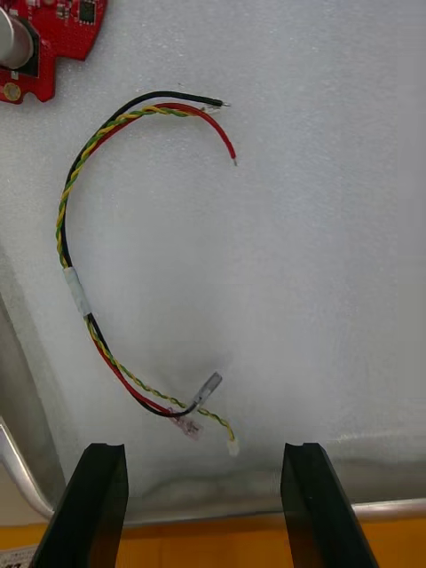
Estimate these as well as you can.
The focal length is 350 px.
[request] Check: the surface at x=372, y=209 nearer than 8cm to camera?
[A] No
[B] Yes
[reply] A
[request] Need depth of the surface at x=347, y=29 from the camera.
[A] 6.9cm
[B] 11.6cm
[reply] B
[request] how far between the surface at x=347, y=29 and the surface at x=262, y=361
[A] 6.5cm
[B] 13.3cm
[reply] B
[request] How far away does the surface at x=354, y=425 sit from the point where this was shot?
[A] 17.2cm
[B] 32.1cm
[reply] A
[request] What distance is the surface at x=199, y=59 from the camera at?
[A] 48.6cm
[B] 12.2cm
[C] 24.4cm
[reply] B
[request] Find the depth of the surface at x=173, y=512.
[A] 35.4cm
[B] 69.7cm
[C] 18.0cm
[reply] C
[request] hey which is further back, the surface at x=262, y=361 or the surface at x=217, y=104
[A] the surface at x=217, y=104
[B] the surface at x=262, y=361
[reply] B
